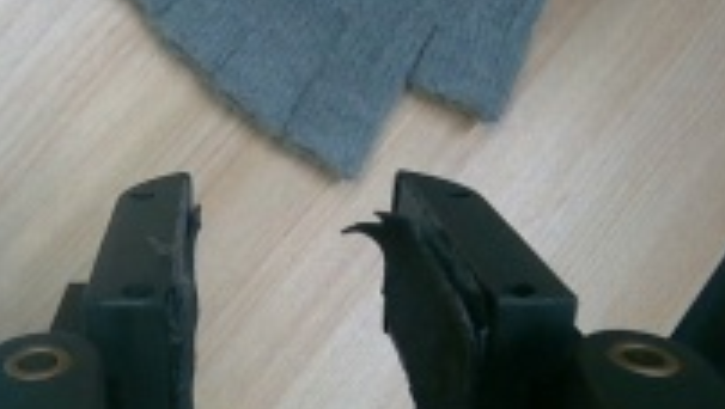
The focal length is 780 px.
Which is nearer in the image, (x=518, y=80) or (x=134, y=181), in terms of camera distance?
(x=134, y=181)

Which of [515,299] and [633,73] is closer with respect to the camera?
[515,299]

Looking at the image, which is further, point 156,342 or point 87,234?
point 87,234

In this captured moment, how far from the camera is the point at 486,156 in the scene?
9.46 inches

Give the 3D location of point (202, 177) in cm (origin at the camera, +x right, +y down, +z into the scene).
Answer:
(-4.4, -0.7, 21.1)

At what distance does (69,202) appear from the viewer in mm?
198

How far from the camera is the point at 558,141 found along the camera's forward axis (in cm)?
24.9

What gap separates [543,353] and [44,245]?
0.494 feet

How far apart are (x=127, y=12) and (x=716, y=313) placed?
0.20 metres

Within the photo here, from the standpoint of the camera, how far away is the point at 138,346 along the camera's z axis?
0.253 ft

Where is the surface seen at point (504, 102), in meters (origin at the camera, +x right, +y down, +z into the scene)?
(0.039, -0.029, 0.234)

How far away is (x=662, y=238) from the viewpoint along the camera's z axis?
10.03 inches

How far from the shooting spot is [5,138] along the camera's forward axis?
19.5 cm

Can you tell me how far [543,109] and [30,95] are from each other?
5.94 inches

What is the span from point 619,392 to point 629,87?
20.4cm

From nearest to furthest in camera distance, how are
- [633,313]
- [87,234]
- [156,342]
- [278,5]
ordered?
[156,342] < [87,234] < [278,5] < [633,313]

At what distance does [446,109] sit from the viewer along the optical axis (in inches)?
9.38

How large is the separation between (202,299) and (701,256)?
0.16m

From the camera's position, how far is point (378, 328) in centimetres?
21.9

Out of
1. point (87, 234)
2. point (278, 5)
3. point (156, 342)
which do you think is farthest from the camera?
point (278, 5)

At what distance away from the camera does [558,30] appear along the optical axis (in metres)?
0.26

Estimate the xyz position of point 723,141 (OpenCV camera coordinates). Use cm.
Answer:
(11.2, -1.9, 26.8)
